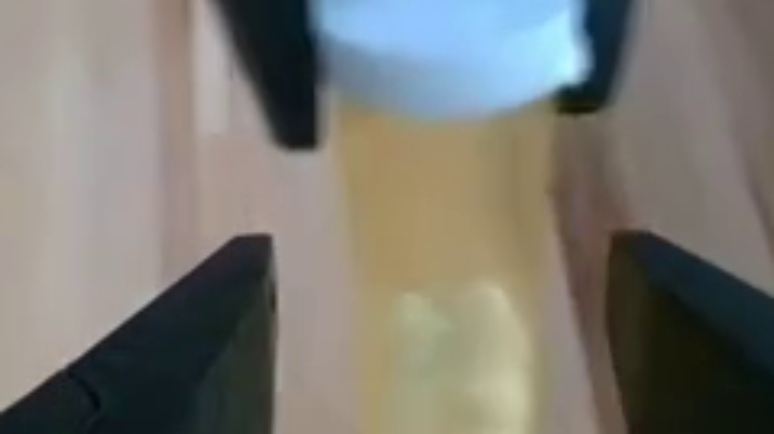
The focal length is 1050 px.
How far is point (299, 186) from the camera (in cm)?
26.3
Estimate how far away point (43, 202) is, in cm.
28.2
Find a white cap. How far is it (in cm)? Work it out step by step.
Location: (451, 24)
Endpoints: (315, 25), (584, 25)
Apparent size = 584 - 315 = 269 px
True size ≈ 2.7 cm
Depth = focal length · true size / apparent size = 1050 · 2.7 / 269 = 10.5 cm
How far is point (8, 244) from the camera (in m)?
0.278
